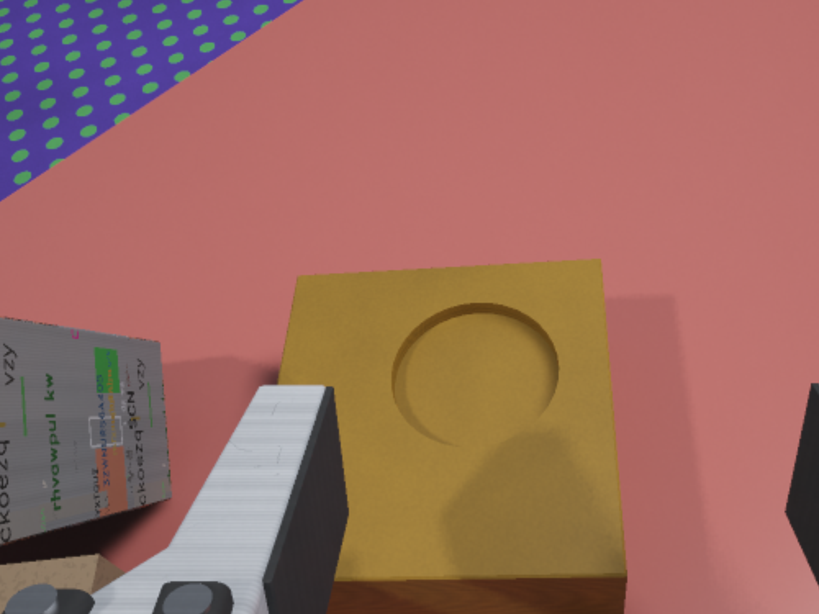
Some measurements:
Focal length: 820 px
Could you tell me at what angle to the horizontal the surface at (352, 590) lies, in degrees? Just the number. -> 90
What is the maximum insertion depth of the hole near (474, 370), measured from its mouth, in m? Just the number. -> 0.004
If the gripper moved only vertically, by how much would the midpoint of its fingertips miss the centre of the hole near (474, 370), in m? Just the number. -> 0.044
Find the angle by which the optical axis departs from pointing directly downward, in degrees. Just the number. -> 38
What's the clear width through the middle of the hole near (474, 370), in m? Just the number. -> 0.037
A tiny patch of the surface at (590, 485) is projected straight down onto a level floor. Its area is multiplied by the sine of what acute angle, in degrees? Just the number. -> 90
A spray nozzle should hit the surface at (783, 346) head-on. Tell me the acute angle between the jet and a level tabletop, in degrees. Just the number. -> 90
